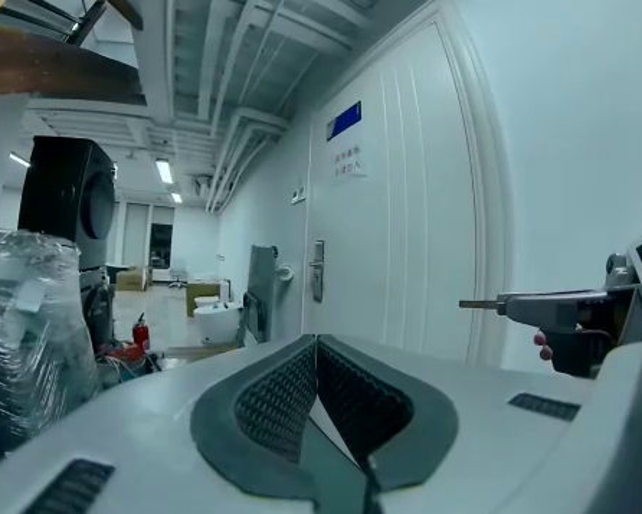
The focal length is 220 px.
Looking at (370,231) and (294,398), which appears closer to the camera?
(294,398)

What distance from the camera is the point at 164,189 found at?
10.768 feet

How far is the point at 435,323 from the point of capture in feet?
2.079

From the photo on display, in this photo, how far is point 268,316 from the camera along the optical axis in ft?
4.608

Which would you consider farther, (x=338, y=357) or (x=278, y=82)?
(x=278, y=82)

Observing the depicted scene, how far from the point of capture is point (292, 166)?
1603 mm

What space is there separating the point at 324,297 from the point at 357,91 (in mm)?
1088

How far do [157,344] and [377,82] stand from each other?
3372 mm

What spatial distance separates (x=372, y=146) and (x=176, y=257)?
4515 mm

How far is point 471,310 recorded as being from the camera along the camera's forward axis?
536 millimetres

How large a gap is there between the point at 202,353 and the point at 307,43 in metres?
3.084

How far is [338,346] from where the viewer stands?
3.82 inches

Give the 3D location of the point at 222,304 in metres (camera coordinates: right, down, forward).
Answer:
(-1.398, 0.704, 2.943)

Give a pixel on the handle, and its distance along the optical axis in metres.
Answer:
[315,269], 1.198 metres

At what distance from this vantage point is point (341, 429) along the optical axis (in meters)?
0.091

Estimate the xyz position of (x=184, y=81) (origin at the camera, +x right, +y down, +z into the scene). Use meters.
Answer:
(-1.239, -1.568, 1.383)

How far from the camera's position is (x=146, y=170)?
8.860 feet
